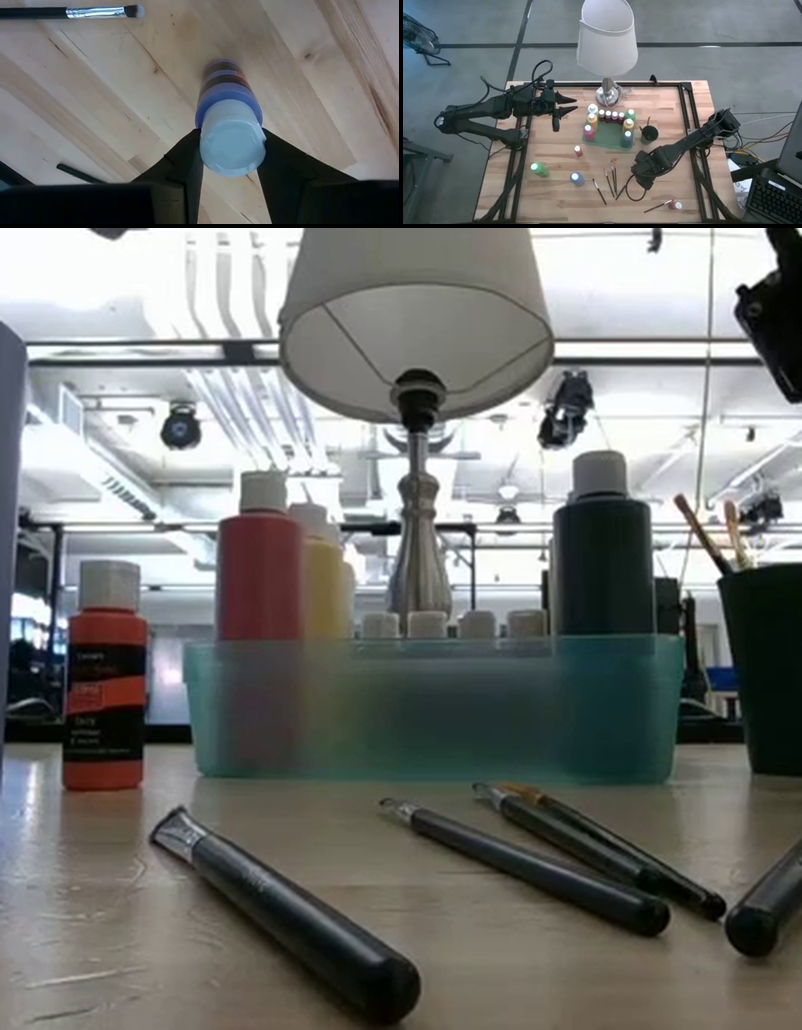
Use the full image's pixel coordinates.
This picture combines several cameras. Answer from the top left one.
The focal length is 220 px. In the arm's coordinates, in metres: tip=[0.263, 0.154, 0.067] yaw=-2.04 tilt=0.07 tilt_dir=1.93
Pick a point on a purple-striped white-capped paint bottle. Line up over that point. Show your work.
Purple-striped white-capped paint bottle: at (227, 120)
Where the gripper would land: (234, 139)
Gap right in the image ≈ -0.004 m
Gap up in the image ≈ 0.021 m
Image right, in the arm's axes = (cos(yaw), sin(yaw)) = (cos(-2.04), sin(-2.04)) = (-0.452, -0.892)
Image up, in the arm's axes = (-sin(yaw), cos(yaw)) = (0.892, -0.452)
Move = gap right × image right + gap up × image up = -0.004 × (-0.452, -0.892) + 0.021 × (0.892, -0.452) = (0.021, -0.006) m
Target = tip + move = (0.263, 0.154) + (0.021, -0.006) = (0.284, 0.148) m
Distance to move = √(0.021² + (-0.006)²) = 0.022 m
Already lined up (within 0.02 m)? 0.022 ≥ 0.02, so no
